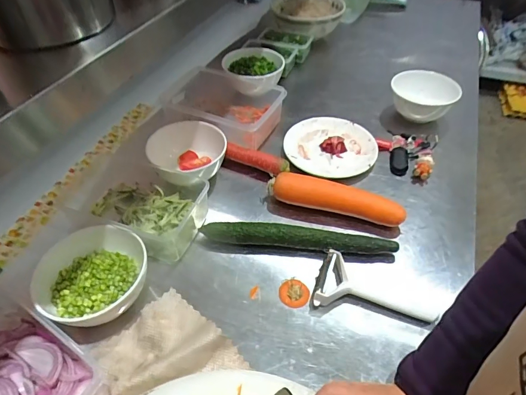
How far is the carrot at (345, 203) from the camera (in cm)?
59.4
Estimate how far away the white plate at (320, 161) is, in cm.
70.0
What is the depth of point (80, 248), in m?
0.455
